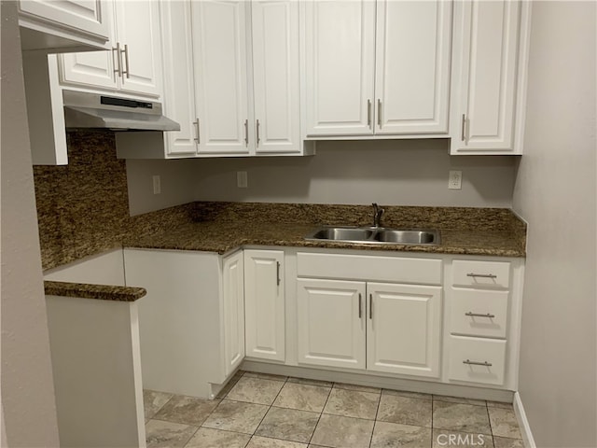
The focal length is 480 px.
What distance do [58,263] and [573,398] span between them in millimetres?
2137

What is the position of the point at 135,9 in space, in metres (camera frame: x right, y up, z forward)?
(-0.77, 1.01, 2.27)

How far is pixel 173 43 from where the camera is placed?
2576mm

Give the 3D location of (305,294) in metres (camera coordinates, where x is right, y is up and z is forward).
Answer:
(0.04, -0.41, 2.76)

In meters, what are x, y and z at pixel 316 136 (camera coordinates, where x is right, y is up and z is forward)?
(0.11, 0.52, 2.86)

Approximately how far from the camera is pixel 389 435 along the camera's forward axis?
2.33 metres

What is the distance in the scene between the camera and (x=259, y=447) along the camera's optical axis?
7.40ft

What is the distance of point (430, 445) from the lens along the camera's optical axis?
7.36 ft

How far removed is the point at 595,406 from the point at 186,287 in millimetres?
1937

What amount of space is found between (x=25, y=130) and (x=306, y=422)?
2197 millimetres

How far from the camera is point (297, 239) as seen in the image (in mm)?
2760

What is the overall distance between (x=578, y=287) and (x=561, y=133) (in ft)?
2.03

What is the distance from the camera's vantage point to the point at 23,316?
2.03 ft

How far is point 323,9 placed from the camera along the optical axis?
2.71 meters

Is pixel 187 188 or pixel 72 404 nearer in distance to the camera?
pixel 72 404

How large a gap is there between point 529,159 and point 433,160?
679mm

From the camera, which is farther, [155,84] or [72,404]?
[155,84]

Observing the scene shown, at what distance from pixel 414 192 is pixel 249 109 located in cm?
116

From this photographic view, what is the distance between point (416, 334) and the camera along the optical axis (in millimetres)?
2627

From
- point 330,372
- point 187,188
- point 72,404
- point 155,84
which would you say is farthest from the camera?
point 187,188

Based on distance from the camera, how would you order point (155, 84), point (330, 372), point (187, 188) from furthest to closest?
point (187, 188) → point (330, 372) → point (155, 84)

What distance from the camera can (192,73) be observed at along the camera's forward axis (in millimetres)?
2730

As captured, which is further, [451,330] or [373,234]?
[373,234]
